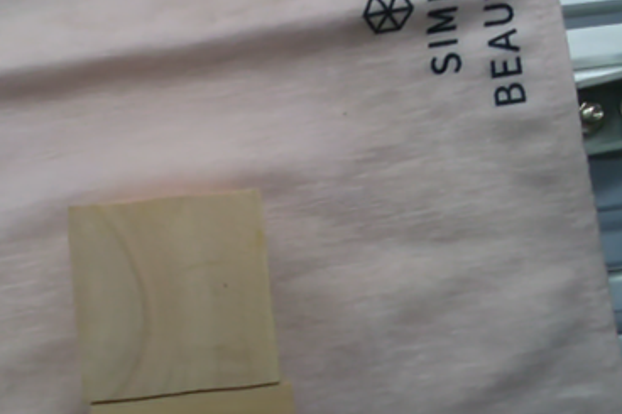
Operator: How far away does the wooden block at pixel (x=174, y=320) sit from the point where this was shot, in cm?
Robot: approximately 22.9 cm
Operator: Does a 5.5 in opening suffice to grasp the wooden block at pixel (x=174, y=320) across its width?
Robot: yes
